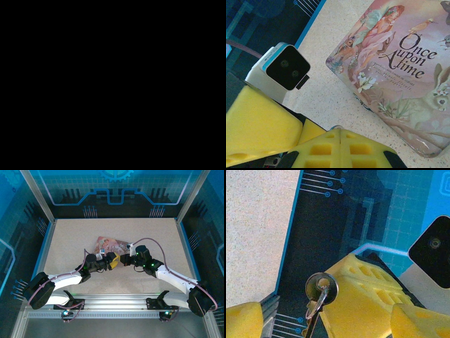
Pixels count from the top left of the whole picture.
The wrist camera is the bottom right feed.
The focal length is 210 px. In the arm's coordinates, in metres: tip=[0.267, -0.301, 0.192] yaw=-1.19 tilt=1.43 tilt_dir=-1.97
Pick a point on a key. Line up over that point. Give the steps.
Key: at (322, 287)
Spot straight below the gripper: (326, 313)
Gap right in the picture ≈ 0.010 m
Gap up in the picture ≈ 0.004 m
Picture right, in the arm's axes = (cos(yaw), sin(yaw)) = (cos(-1.19), sin(-1.19)) = (0.372, -0.928)
Picture up, in the arm's axes = (-sin(yaw), cos(yaw)) = (0.928, 0.372)
Move = gap right × picture right + gap up × picture up = 0.010 × (0.372, -0.928) + 0.004 × (0.928, 0.372) = (0.007, -0.008) m
New position = tip + move = (0.267, -0.301) + (0.007, -0.008) = (0.274, -0.309) m
Length of the move = √(0.007² + (-0.008)²) = 0.011 m
Lined up before the move (within 0.02 m)? 0.011 < 0.02, so yes
